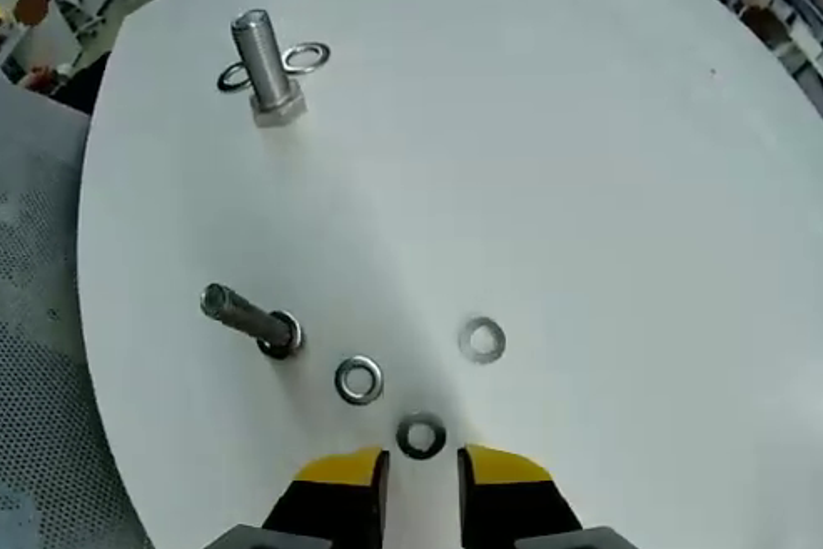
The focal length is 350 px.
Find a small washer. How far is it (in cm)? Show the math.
Location: (354, 364)
Edge pixels: (334, 380), (383, 380)
Span in the image = 383 - 334 = 49 px
Physical span ≈ 2.0 cm
Depth = focal length * physical span / span in the image = 350 * 2.0 / 49 = 14.3 cm
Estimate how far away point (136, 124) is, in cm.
18.2
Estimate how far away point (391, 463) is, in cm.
13.0
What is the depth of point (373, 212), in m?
0.16
